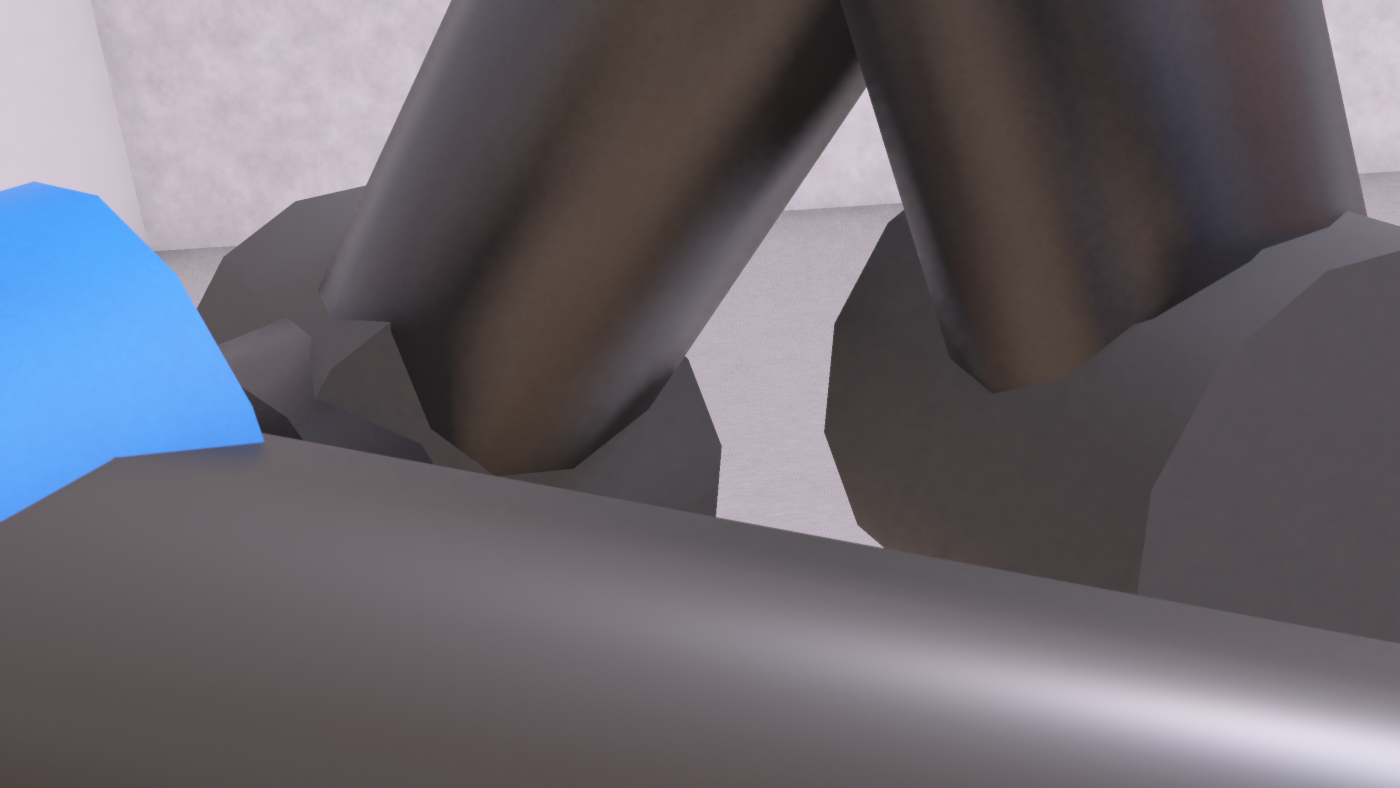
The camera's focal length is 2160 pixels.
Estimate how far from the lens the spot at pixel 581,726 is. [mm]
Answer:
Roughly 191 millimetres
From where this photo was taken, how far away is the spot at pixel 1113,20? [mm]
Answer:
Roughly 322 millimetres
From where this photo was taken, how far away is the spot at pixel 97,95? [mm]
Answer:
Roughly 4397 millimetres
